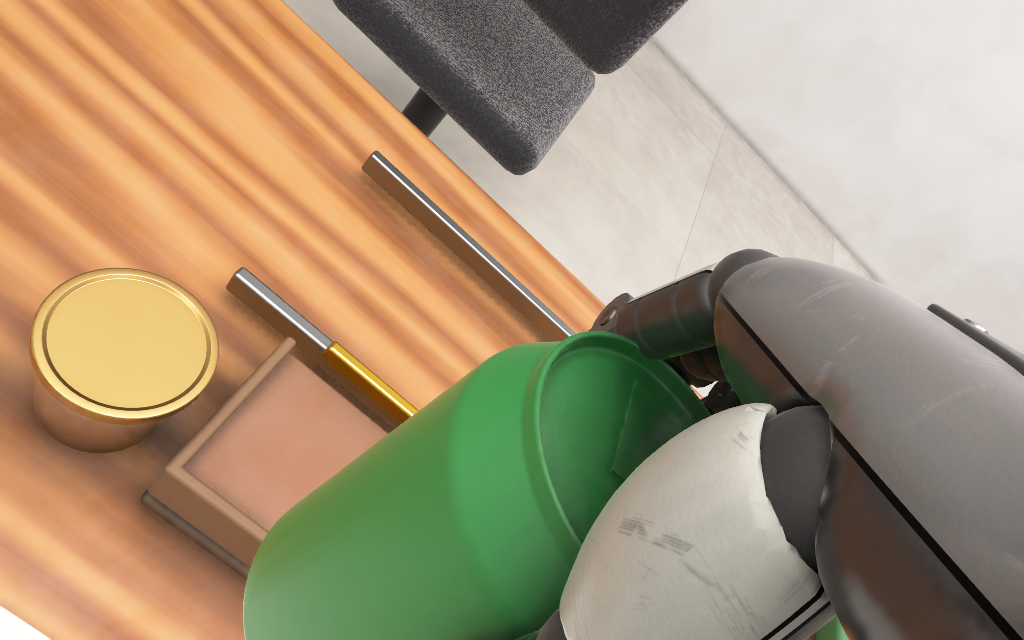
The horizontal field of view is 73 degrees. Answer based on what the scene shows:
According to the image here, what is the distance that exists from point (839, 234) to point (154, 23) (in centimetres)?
347.7

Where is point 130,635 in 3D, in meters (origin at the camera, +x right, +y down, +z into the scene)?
(-0.220, 0.182, 0.402)

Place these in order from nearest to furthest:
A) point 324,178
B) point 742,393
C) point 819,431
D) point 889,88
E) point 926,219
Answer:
1. point 819,431
2. point 742,393
3. point 324,178
4. point 889,88
5. point 926,219

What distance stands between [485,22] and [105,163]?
978 mm

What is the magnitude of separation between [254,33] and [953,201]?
340.1cm

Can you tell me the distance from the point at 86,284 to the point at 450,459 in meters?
0.36

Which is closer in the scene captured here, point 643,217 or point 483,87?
point 483,87

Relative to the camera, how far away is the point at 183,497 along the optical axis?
39.9cm

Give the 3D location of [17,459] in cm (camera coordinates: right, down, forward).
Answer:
(-29.0, 8.2, 40.8)

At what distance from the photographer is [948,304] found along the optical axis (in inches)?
137.94

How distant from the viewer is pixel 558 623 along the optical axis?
91 millimetres

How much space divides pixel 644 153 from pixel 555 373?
268.8 cm

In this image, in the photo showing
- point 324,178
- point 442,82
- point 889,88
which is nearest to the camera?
point 324,178

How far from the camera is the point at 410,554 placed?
12.1 centimetres

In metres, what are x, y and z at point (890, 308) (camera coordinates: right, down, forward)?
(0.044, -0.001, 0.082)

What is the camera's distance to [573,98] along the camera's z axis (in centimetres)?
142.8

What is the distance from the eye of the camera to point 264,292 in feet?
1.69

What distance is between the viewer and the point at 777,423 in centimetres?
7.7

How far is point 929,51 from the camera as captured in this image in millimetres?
2869

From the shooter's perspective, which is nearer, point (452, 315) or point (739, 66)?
point (452, 315)

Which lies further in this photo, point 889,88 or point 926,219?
point 926,219

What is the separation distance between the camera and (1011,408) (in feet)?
0.20

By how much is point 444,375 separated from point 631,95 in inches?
97.86
